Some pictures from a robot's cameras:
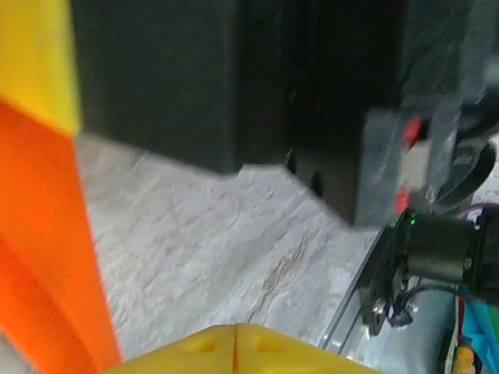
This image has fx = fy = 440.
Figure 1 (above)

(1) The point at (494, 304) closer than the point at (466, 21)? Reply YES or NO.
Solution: NO
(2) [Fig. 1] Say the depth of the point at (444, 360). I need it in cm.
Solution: 69.7 centimeters
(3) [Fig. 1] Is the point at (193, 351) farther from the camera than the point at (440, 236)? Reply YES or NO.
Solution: NO
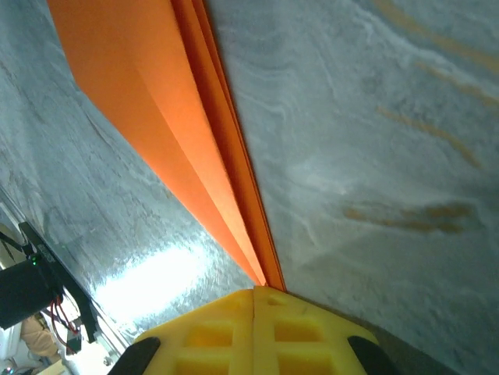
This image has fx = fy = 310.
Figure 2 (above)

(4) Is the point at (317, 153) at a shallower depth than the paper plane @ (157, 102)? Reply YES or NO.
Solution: YES
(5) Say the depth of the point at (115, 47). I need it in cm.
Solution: 10.8 centimeters
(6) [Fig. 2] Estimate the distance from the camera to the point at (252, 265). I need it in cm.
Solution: 9.1 centimeters
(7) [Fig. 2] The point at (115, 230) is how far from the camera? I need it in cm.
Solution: 17.2 centimeters
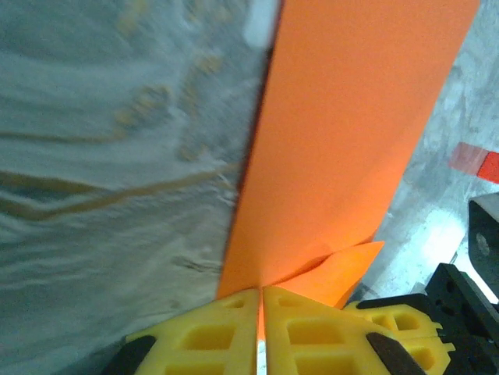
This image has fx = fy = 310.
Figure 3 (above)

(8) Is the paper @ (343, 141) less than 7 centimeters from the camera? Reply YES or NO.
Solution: NO
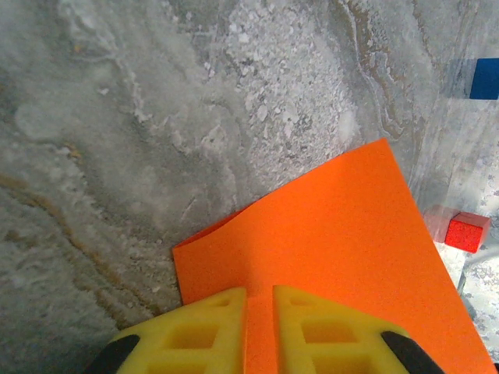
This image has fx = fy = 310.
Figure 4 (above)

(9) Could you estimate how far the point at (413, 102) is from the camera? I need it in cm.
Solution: 16.3 centimeters
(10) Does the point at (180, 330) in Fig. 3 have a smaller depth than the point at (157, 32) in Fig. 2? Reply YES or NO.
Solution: YES
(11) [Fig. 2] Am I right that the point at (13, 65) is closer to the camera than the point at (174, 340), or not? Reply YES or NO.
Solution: NO
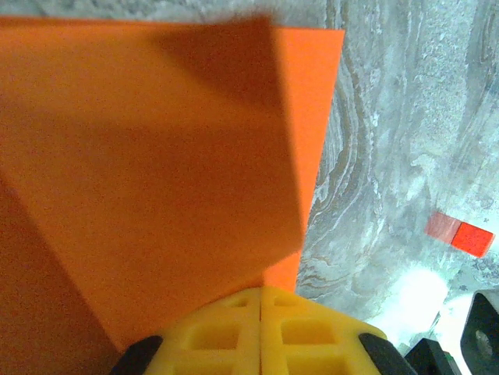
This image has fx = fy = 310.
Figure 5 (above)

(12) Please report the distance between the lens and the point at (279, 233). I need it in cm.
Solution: 8.6 centimeters
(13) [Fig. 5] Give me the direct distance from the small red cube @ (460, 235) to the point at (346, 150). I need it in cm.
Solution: 31.7 centimeters
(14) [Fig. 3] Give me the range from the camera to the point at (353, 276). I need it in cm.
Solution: 14.1 centimeters
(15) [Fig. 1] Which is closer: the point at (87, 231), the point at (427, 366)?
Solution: the point at (87, 231)
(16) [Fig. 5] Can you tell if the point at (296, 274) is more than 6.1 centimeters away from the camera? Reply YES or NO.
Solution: YES
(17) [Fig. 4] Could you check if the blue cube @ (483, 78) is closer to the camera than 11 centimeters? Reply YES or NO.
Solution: NO
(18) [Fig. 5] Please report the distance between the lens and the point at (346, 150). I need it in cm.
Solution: 9.9 centimeters
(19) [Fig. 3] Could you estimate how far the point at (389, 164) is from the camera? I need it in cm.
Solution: 12.6 centimeters
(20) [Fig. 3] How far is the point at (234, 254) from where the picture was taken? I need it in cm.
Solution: 7.8 centimeters
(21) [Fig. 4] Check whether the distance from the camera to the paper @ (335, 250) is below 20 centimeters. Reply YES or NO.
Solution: YES
